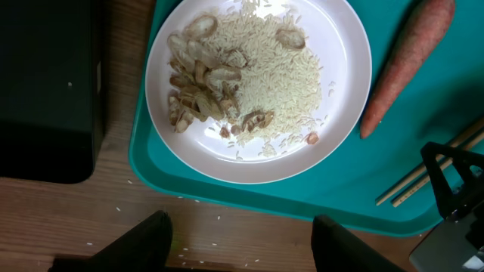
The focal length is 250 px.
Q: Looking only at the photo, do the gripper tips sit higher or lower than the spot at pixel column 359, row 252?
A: Higher
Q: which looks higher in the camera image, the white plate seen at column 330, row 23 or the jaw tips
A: The white plate seen at column 330, row 23
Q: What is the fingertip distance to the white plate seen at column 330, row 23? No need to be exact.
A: Approx. 7 inches
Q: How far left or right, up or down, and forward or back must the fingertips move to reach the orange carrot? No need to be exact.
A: Right by 5 inches, up by 3 inches and forward by 5 inches
